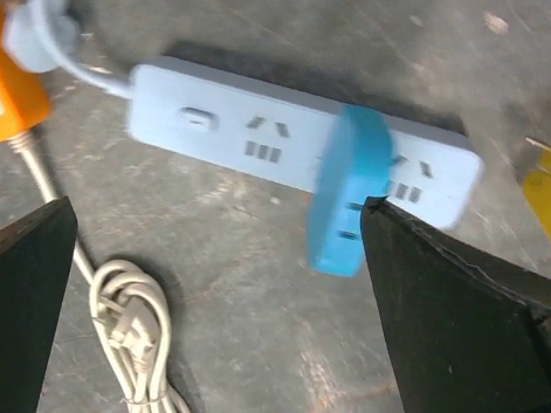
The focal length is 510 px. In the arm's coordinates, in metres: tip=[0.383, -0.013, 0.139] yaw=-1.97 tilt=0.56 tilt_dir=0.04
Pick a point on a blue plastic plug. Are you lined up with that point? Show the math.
Blue plastic plug: pixel (355, 169)
Going straight down, the gripper lands at: (275, 107)
Offset right in the image ~ 0.038 m
Offset up in the image ~ -0.003 m
Image right, in the arm's axes = (cos(yaw), sin(yaw)) = (cos(-1.97), sin(-1.97)) = (-0.389, -0.921)
Image up, in the arm's axes = (-sin(yaw), cos(yaw)) = (0.921, -0.389)
Move = offset right * image right + offset up * image up = 0.038 * (-0.389, -0.921) + (-0.003) * (0.921, -0.389) = (-0.018, -0.034) m
Target = tip + move = (0.383, -0.013) + (-0.018, -0.034) = (0.365, -0.047) m
Distance to move = sqrt((-0.018)**2 + (-0.034)**2) = 0.038 m
Lined up (within 0.02 m)? 0.038 >= 0.02, so no
